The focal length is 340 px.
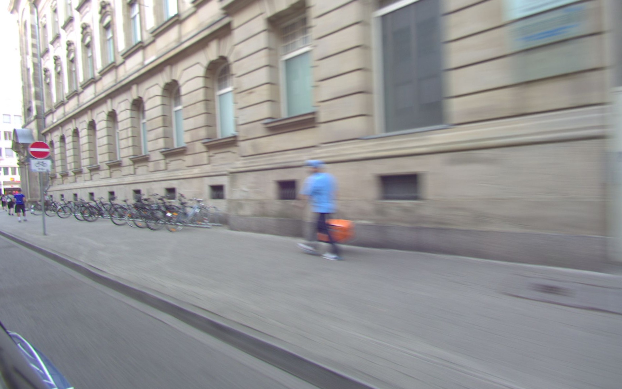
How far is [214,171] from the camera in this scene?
38.5 ft

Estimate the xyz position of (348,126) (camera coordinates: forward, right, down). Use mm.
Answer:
(7121, 806, -1396)

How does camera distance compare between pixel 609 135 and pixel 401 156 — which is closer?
pixel 609 135

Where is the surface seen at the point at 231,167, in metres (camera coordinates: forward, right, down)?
(11.19, -2.66, -0.87)

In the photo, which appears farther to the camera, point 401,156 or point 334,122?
point 334,122

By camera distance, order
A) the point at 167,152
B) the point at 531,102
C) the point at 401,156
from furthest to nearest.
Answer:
the point at 167,152
the point at 401,156
the point at 531,102

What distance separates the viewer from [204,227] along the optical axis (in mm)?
10878

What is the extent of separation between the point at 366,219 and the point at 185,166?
9276mm

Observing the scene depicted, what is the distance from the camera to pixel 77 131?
74.9 ft

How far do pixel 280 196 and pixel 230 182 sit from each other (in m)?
2.01

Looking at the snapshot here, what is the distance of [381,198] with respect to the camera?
6.52m

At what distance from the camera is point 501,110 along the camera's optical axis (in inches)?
208

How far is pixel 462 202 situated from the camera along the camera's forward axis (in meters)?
5.48

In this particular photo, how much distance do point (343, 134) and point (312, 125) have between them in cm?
117

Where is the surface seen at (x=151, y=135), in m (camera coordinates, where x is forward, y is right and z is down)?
(15.18, -7.22, -2.59)

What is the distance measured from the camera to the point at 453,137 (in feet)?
18.5

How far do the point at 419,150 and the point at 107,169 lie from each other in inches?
739

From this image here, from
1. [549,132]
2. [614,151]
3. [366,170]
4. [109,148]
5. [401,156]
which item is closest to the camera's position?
[614,151]

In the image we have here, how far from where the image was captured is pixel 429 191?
5.82m

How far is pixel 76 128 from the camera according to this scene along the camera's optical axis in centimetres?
2244

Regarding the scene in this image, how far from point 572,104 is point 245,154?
7.55 meters

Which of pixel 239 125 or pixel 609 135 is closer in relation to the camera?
pixel 609 135

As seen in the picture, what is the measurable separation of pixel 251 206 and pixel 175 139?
7.42m
